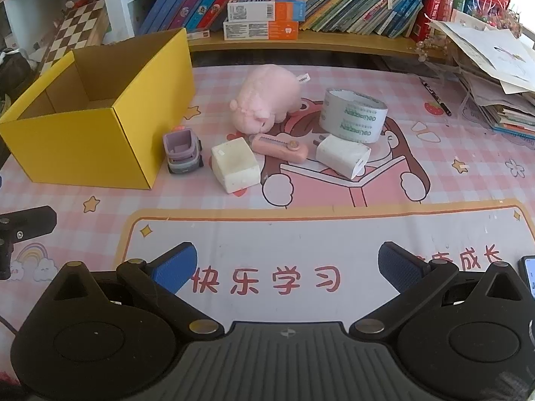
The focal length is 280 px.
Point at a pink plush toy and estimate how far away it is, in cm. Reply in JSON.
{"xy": [269, 93], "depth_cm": 32.9}
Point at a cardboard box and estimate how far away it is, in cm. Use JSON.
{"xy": [92, 122], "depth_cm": 22.4}
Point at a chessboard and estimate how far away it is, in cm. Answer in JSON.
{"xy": [84, 25], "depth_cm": 41.5}
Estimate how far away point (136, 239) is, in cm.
25.9
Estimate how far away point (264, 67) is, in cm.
34.6
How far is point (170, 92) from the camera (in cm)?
33.8
